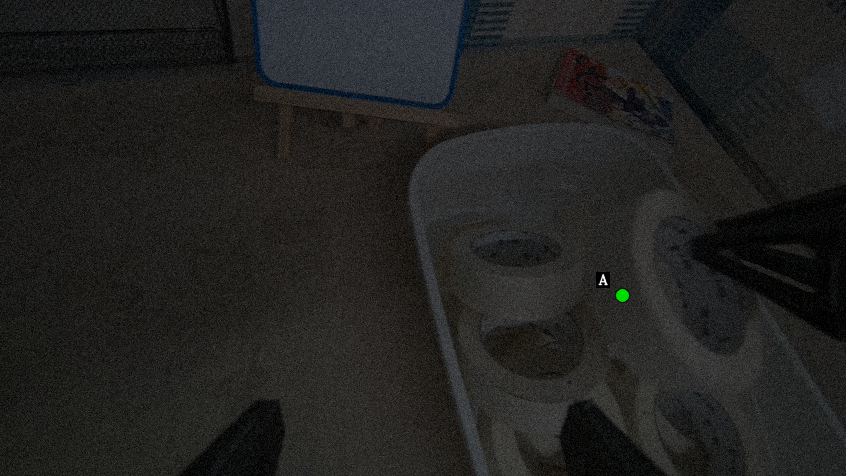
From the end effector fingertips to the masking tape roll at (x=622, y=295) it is sixteen centimetres.
